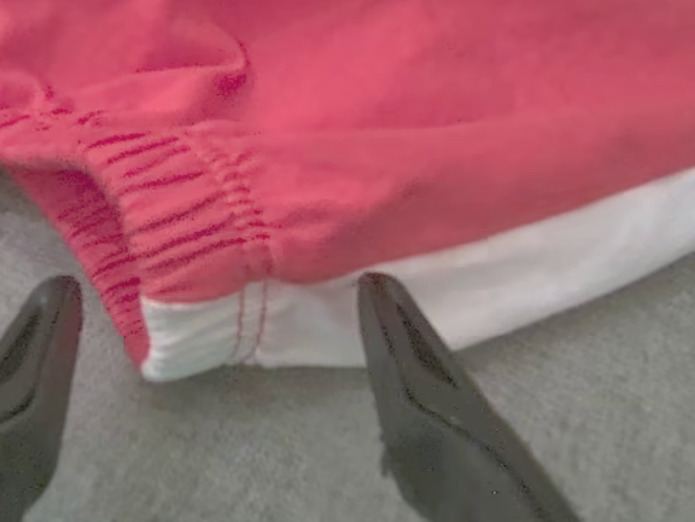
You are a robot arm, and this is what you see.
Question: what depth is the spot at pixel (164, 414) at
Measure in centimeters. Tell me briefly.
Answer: The depth of the spot at pixel (164, 414) is 11.3 centimeters.

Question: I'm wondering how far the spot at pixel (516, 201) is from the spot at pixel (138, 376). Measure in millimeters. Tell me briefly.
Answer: distance from the spot at pixel (138, 376) to the spot at pixel (516, 201) is roughly 79 millimeters

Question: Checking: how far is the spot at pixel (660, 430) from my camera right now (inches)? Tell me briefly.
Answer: The spot at pixel (660, 430) appears at a camera distance of 5.3 inches.

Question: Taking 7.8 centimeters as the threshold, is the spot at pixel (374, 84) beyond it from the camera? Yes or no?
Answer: Yes

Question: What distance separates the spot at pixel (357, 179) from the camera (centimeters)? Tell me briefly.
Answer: The spot at pixel (357, 179) lies at roughly 12.4 centimeters from the camera.

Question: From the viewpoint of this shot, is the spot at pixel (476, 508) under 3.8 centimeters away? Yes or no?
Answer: No

